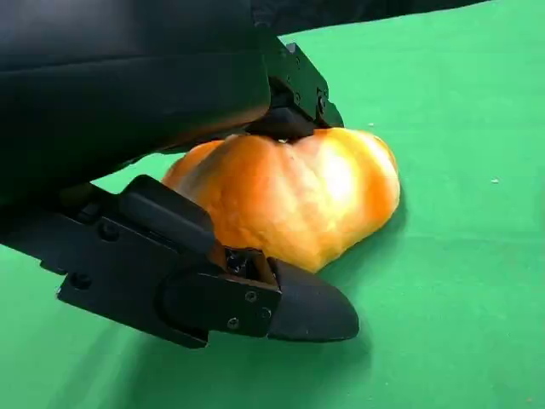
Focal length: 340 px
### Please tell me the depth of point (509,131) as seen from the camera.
172 mm.

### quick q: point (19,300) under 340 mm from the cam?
Yep.

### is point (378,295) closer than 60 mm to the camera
Nope.

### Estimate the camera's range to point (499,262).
118 mm.

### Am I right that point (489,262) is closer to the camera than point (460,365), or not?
Nope.

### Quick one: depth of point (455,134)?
183 mm.

